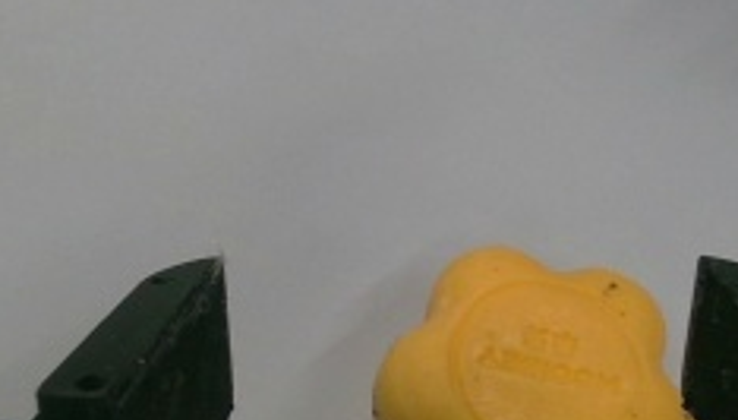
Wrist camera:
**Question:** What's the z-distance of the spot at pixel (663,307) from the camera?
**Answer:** Roughly 17.8 cm.

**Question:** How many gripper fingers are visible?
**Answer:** Two fingers

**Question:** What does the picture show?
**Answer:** A yellow, flower-shaped object with raised lettering sits between two dark gripper fingers over a plain grey surface.

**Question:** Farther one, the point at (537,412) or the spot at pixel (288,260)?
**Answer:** The more distant is the spot at pixel (288,260).

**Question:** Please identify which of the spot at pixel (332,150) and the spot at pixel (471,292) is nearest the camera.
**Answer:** The spot at pixel (471,292) is nearer.

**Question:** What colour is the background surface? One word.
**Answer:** Grey

